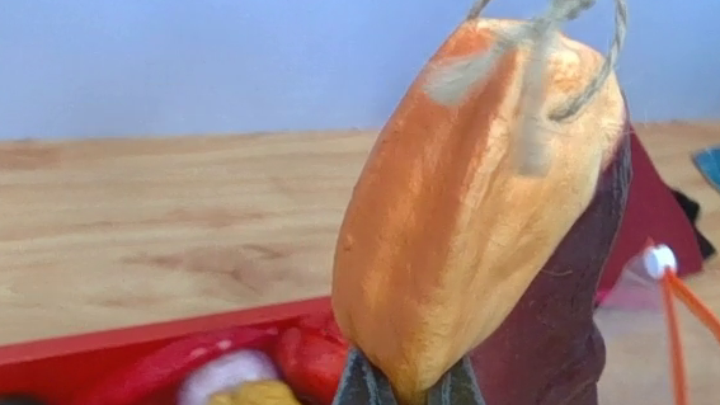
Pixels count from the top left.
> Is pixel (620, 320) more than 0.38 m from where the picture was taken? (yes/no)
Yes.
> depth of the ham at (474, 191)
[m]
0.11
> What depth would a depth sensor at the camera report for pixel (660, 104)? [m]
0.90
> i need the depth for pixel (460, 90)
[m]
0.11
